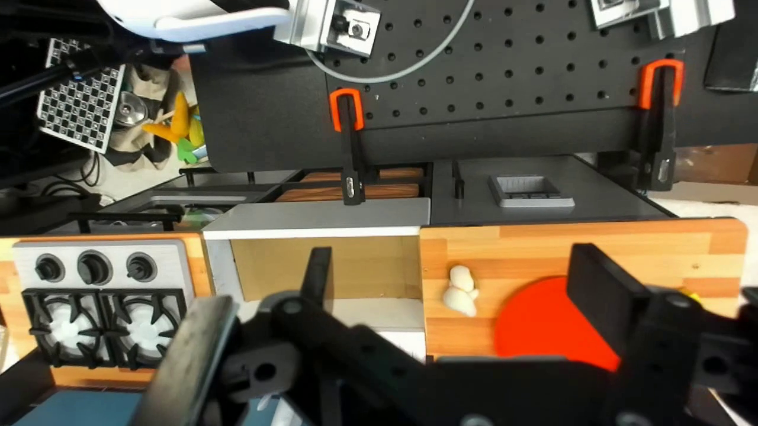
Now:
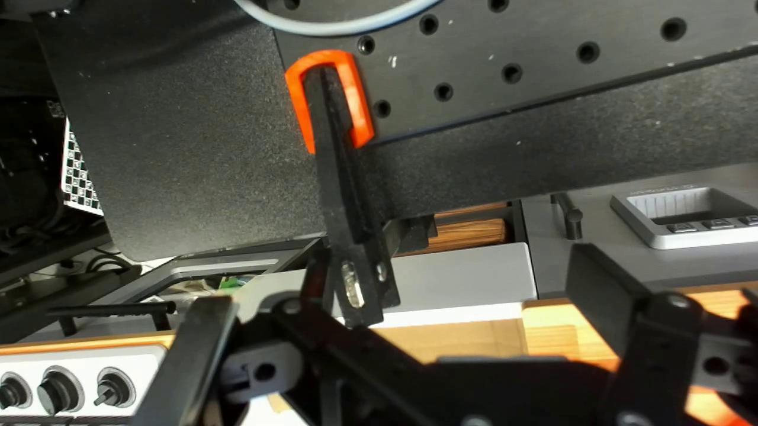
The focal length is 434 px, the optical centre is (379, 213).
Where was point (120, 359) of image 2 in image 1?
[147, 247]
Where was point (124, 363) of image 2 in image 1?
[150, 250]
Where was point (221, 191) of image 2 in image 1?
[280, 142]
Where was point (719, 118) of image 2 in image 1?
[499, 140]
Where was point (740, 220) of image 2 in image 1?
[546, 195]
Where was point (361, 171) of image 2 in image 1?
[356, 142]
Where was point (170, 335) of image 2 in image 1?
[189, 234]
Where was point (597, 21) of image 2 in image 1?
[459, 96]
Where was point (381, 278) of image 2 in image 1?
[359, 191]
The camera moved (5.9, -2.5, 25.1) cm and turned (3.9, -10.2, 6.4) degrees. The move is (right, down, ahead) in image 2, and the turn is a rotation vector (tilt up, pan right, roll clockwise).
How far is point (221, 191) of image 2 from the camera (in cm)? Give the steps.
In image 1: (280, 142)
Lens distortion: small
With the camera's turn undone = (280, 142) rotated by (-3.9, 10.2, -6.4) degrees = (354, 180)
Parallax in x = 354 − 221 = 133 px
Pixels from centre = 354 − 379 = -25 px
Depth = (focal length × move right − pixels from centre × move ahead) ÷ parallax = (434 × 5.9 − (-25) × 25.1) ÷ 133 = (2560.6 − (-627.5)) ÷ 133 = 3188.1 ÷ 133 = 24.0 cm
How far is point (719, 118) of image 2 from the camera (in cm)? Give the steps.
In image 1: (499, 140)
Lens distortion: small
With the camera's turn undone = (499, 140) rotated by (-3.9, 10.2, -6.4) degrees = (577, 148)
Parallax in x = 577 − 719 = -142 px
Pixels from centre = 577 − 379 = 198 px
Depth = (focal length × move right − pixels from centre × move ahead) ÷ parallax = (434 × 5.9 − 198 × 25.1) ÷ (-142) = (2560.6 − 4969.8) ÷ (-142) = -2409.2 ÷ (-142) = 17.0 cm
